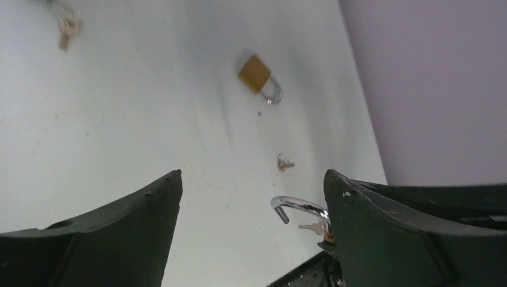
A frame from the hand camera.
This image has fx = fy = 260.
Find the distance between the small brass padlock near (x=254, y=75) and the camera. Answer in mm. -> 478 mm
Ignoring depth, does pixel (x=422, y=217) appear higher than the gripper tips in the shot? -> no
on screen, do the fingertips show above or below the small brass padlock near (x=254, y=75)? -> below
